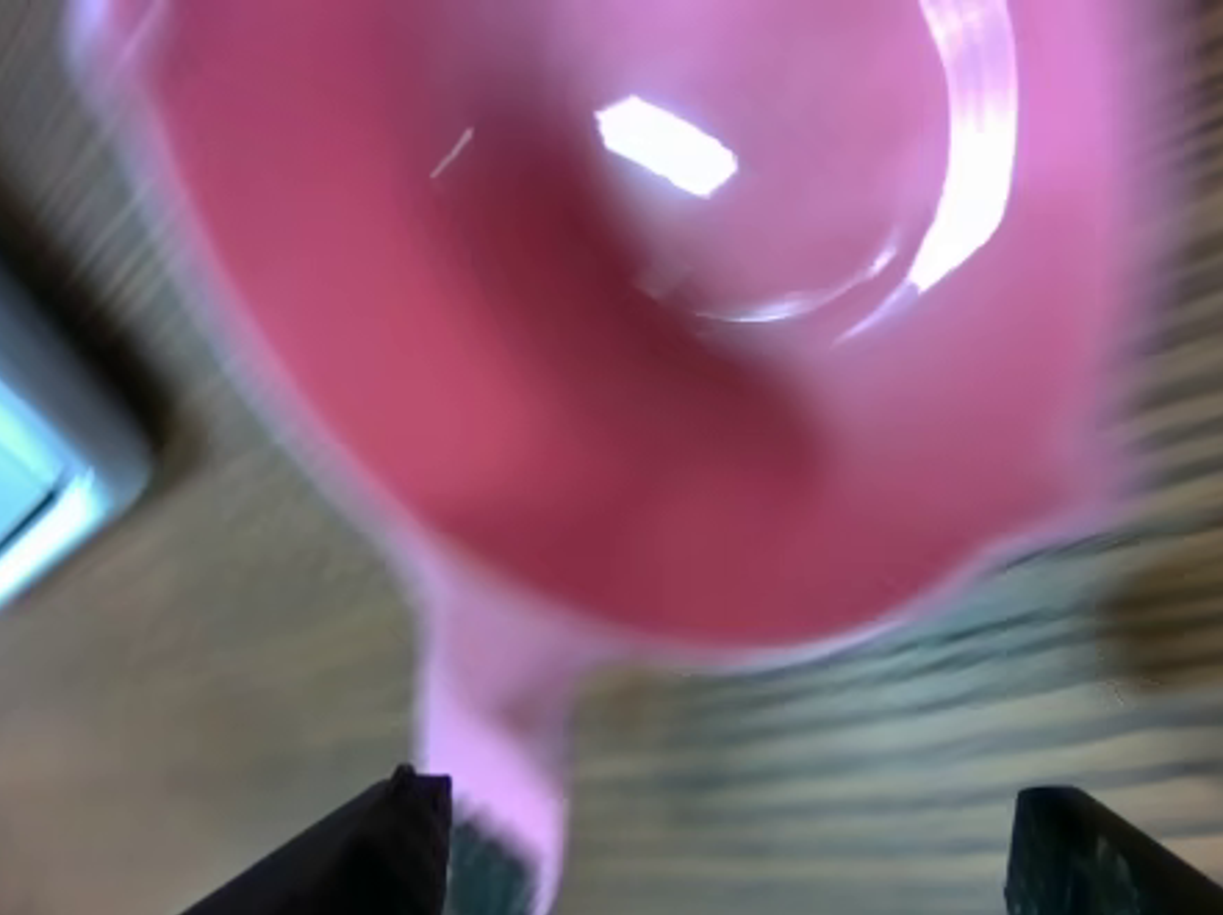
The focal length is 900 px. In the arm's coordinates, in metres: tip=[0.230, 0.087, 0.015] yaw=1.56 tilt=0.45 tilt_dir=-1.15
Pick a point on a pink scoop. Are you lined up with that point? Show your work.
Pink scoop: at (675, 267)
Spot straight below the gripper: (823, 646)
Offset right in the picture ≈ -0.019 m
Offset up in the picture ≈ 0.050 m
Picture right, in the arm's axes = (cos(yaw), sin(yaw)) = (cos(1.56), sin(1.56)) = (0.011, 1.000)
Picture up, in the arm's axes = (-sin(yaw), cos(yaw)) = (-1.000, 0.011)
Move = offset right · picture right + offset up · picture up = -0.019 · (0.011, 1.000) + 0.050 · (-1.000, 0.011) = (-0.050, -0.018) m
New position = tip + move = (0.230, 0.087) + (-0.050, -0.018) = (0.180, 0.069) m
Distance to move = √((-0.050)² + (-0.018)²) = 0.053 m
Lined up (within 0.02 m)? 0.053 ≥ 0.02, so no
